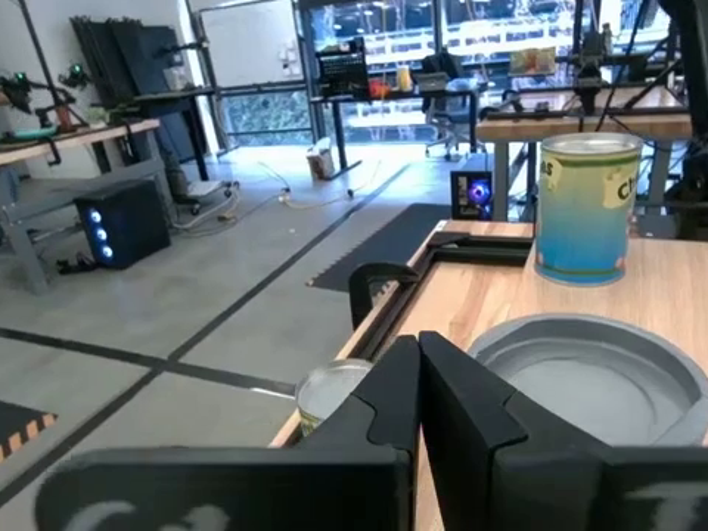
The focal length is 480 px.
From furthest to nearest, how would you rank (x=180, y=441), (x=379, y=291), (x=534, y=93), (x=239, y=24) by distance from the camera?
(x=239, y=24), (x=534, y=93), (x=180, y=441), (x=379, y=291)

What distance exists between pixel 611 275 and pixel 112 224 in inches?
126.82

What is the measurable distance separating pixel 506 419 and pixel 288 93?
536.7 centimetres

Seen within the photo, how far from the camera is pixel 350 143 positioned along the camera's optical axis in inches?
196.53

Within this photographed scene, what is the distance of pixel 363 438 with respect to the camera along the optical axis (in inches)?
2.38

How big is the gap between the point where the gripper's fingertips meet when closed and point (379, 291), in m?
0.569

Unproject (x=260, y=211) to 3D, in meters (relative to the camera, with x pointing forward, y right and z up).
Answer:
(3.937, -0.761, 0.438)

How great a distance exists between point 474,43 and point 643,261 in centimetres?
422.6

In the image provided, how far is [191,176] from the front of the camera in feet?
15.280

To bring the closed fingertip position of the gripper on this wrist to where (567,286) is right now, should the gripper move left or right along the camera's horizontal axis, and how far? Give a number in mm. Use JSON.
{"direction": "right", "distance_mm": 144}

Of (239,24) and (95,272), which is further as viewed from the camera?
(239,24)

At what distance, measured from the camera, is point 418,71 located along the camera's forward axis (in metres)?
4.066

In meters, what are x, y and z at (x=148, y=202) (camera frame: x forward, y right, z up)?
(3.274, -1.389, 0.423)

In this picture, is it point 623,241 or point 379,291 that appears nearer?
point 623,241

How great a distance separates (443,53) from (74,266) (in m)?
3.262

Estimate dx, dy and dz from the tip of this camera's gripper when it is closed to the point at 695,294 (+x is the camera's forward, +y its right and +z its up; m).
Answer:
(0.205, 0.219, 0.000)

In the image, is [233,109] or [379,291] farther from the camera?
[233,109]

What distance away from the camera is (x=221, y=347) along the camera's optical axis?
2.164 m

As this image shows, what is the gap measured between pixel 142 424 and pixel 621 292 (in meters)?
1.814

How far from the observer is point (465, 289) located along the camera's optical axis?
2.177ft

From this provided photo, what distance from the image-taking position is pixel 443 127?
14.811 ft

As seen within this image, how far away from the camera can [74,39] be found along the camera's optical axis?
391.7 centimetres

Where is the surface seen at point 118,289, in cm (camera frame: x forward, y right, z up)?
(288.0, -139.9, -14.6)

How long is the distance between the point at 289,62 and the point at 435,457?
532.5cm

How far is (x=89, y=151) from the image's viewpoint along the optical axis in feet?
11.727

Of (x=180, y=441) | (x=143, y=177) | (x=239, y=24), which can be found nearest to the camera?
(x=180, y=441)

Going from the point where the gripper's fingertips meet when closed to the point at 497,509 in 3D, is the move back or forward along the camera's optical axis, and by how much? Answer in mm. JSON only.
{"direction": "back", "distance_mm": 52}
